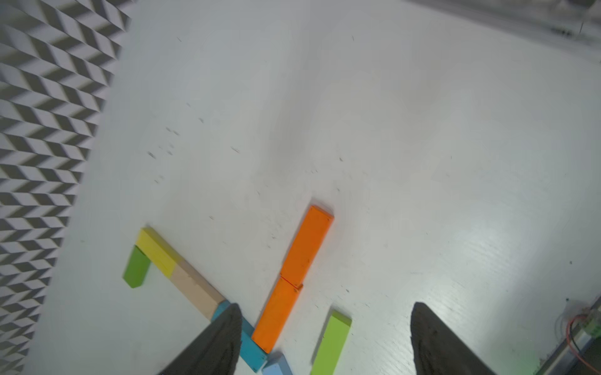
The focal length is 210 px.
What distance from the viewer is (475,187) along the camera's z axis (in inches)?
7.65

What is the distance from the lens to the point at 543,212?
17.7 centimetres

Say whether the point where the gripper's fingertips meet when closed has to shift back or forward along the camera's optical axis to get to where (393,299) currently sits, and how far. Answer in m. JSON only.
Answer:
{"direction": "forward", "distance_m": 0.121}

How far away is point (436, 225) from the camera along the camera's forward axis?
0.204 metres

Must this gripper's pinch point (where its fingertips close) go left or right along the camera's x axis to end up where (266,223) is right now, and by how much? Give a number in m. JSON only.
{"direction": "left", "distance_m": 0.057}

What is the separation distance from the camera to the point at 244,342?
0.862ft

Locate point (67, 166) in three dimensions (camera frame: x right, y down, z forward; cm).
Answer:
(-46.1, -4.5, 40.3)

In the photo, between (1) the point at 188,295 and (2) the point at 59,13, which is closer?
(1) the point at 188,295

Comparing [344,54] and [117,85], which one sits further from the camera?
[117,85]

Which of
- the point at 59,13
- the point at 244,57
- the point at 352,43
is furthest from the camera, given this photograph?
the point at 59,13

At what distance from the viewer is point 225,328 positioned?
0.257ft

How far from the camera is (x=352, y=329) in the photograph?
23.0 cm

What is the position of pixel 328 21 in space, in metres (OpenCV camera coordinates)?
(0.024, -0.185, 0.245)

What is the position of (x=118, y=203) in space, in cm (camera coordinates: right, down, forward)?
(-32.9, 1.9, 36.5)

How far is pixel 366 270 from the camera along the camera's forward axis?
0.739 ft

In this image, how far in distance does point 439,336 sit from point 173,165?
365 millimetres

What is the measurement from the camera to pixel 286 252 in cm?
25.7

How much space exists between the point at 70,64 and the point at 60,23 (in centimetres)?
5.3

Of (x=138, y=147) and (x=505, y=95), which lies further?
(x=138, y=147)

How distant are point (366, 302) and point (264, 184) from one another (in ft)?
0.566

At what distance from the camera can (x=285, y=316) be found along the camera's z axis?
0.808ft

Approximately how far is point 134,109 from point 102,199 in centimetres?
16.4

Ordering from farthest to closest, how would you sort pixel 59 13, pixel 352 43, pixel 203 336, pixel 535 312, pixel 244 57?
pixel 59 13 → pixel 244 57 → pixel 352 43 → pixel 535 312 → pixel 203 336

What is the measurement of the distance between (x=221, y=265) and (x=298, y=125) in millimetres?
204

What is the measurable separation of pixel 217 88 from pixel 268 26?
103 mm

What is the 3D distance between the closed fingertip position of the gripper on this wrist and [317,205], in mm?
154

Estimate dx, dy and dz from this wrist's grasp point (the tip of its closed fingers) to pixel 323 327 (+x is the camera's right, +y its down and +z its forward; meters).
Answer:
(0.013, 0.094, 0.146)
